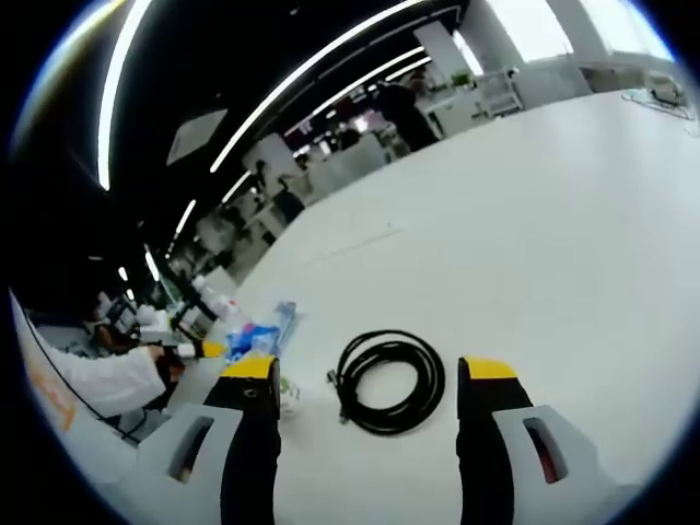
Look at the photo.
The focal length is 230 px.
Is the spot at pixel (535,216) farther from the camera than the spot at pixel (464,205), or is it the other way around?
A. the spot at pixel (535,216)
B. the spot at pixel (464,205)
Answer: B. the spot at pixel (464,205)
What's the z-distance of the spot at pixel (224,155) from the camera?
A. 305.8 inches
B. 147.2 inches
C. 635.5 inches
Answer: B. 147.2 inches
Please report the distance between the lens and the spot at pixel (339,197).
A. 20.4 inches
B. 39.1 inches
Answer: B. 39.1 inches
For this image, determine the depth of the spot at pixel (184,358).
A. 5.8 inches
B. 2.9 inches
C. 1.4 inches
D. 11.8 inches
Answer: D. 11.8 inches
Along the viewing direction, how far away is the spot at pixel (352,298)?
A. 21.9 inches
B. 32.9 inches
C. 14.5 inches
D. 9.6 inches
Answer: C. 14.5 inches
Find the depth of the spot at pixel (394,416).
A. 6.7 inches
B. 18.5 inches
C. 30.7 inches
D. 11.2 inches
Answer: A. 6.7 inches
